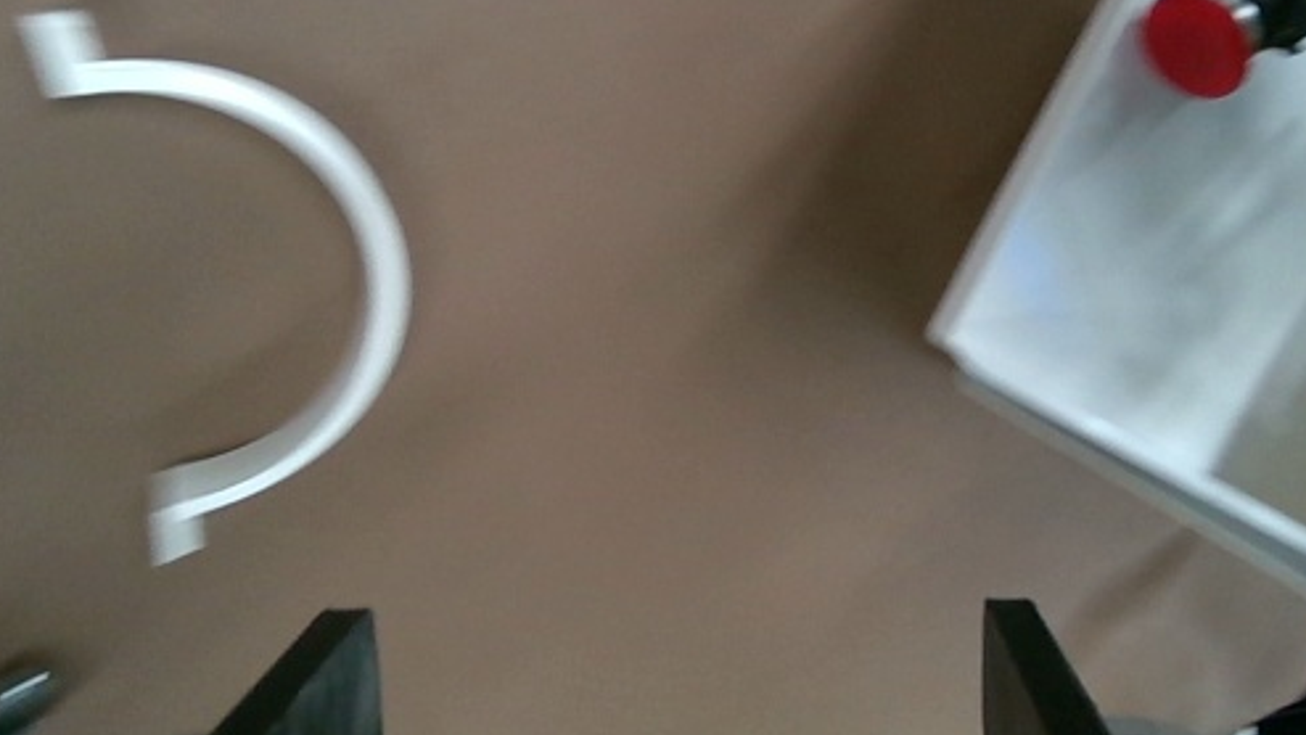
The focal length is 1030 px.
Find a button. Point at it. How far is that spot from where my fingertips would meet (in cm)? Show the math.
Where the fingertips would meet: pixel (686, 626), depth ≈ 16.4 cm
Button: pixel (1201, 38), depth ≈ 36.2 cm
Ahead = object depth − fingertip depth = 36.2 − 16.4 = 19.8 cm
Right of the fingertips ≈ 17.0 cm
Down from the fingertips ≈ -13.3 cm
Total distance = √(ahead² + right² + down²) = √(19.8² + 17.0² + (-13.3)²) = 29.3 cm
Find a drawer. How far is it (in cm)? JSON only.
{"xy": [1167, 337], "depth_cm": 43.9}
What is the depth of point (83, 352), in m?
0.354
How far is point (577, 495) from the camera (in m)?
0.458
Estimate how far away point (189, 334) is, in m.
0.368
